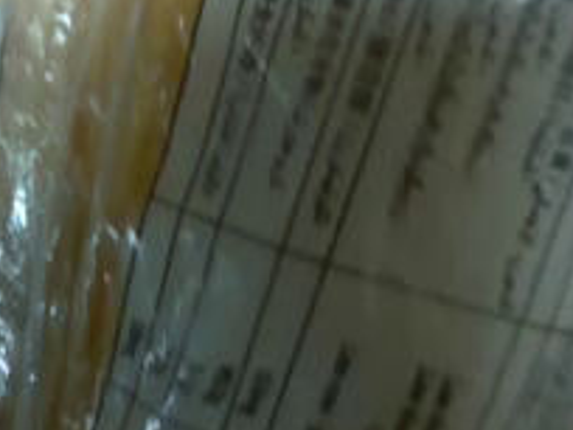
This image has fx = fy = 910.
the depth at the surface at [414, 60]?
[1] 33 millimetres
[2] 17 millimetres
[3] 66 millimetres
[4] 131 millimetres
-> [3]
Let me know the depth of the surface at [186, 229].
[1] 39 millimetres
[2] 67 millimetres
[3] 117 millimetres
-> [2]
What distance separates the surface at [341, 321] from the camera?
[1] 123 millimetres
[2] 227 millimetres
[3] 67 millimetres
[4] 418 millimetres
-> [3]
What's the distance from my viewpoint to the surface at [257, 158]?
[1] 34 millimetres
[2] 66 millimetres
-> [2]
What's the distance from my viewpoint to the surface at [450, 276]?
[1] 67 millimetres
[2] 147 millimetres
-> [1]
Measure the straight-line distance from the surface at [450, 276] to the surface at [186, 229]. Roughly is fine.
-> 20 millimetres.
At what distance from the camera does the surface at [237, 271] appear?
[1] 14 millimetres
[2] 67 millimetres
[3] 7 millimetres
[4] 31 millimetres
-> [2]
